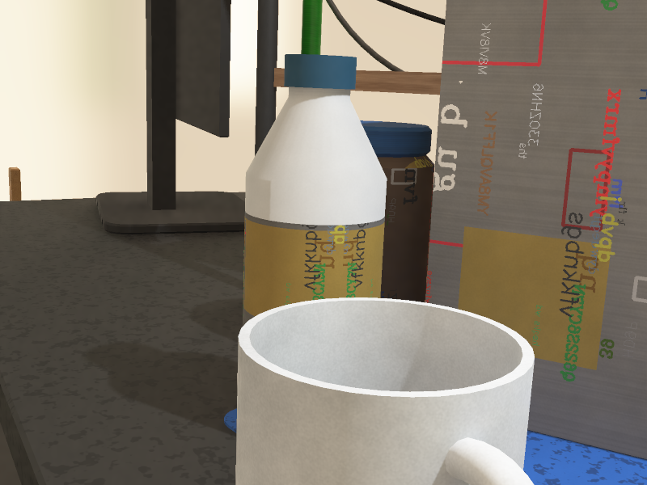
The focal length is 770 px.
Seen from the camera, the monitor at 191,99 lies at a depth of 728 mm.
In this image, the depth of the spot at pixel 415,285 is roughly 404 mm.
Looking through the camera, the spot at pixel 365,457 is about 176 mm away.
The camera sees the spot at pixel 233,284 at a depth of 586 mm.
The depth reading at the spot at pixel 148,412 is 358 mm.
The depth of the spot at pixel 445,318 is 242 mm.
